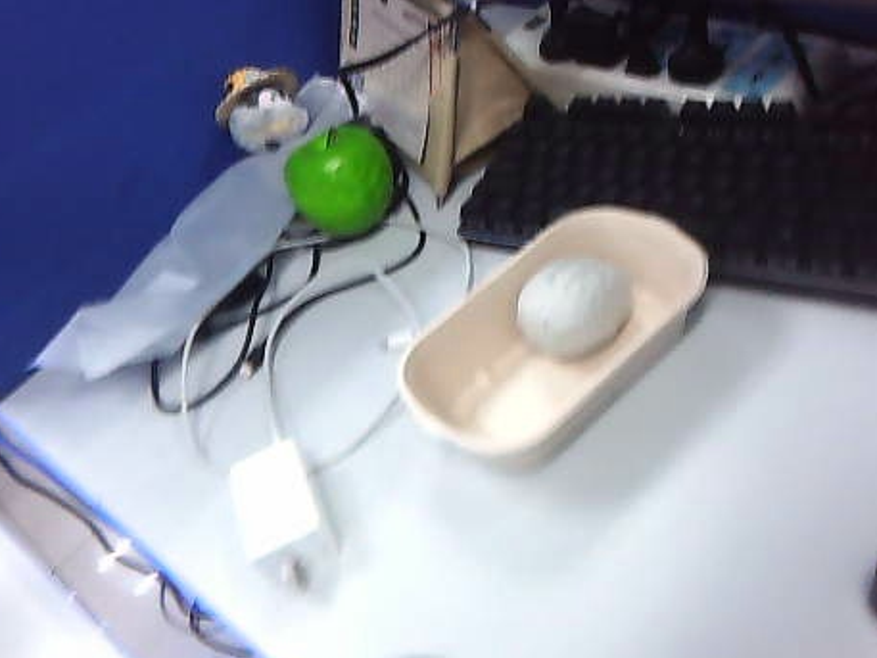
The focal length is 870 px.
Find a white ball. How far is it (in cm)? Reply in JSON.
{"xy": [572, 307], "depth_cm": 49.9}
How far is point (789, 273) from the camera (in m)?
0.495
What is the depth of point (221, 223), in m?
0.683
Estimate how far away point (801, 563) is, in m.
0.408
